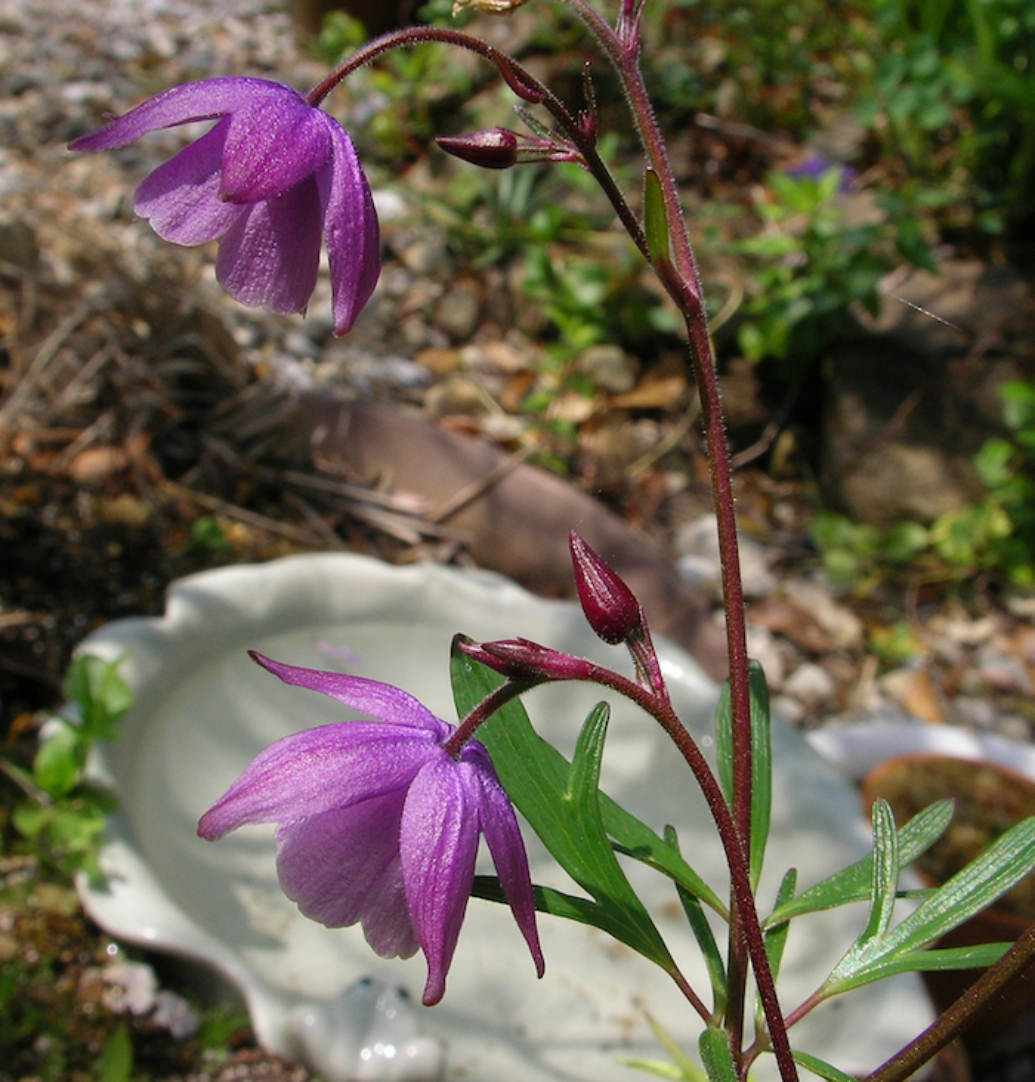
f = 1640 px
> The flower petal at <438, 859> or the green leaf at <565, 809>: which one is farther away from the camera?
green leaf
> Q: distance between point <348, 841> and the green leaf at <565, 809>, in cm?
2.5
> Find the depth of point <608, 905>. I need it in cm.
15.8
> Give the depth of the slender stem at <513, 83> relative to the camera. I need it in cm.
14.8
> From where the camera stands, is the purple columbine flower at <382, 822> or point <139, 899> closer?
purple columbine flower at <382, 822>
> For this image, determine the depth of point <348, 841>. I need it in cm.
14.4
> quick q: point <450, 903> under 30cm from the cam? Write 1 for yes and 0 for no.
1
